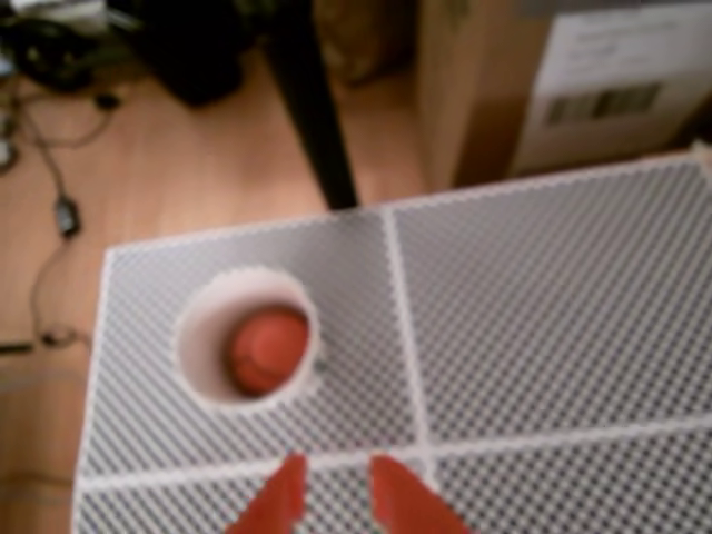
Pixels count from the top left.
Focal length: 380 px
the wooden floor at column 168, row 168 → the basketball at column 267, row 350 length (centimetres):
88
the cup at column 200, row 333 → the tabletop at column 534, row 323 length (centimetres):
25
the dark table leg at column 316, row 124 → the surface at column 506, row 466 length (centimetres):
28
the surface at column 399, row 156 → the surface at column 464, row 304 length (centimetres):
65
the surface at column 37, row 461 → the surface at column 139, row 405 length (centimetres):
69
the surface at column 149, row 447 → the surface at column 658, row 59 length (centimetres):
59
